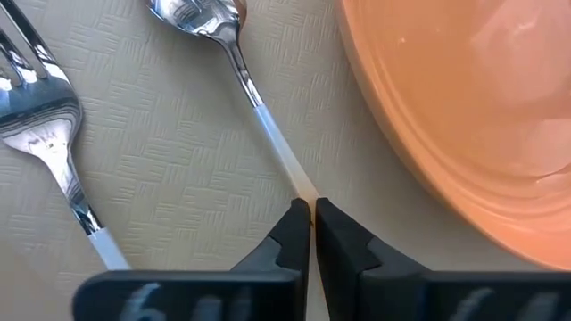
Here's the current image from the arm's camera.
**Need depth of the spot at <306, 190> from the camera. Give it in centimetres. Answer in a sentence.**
Measured from the camera, the spot at <306, 190> is 11.0 centimetres away.

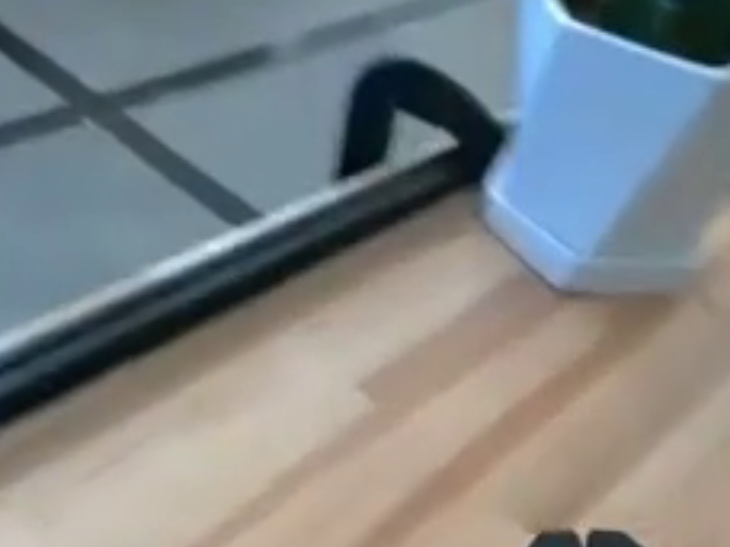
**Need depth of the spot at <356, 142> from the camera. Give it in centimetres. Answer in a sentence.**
Measured from the camera, the spot at <356, 142> is 64.5 centimetres away.

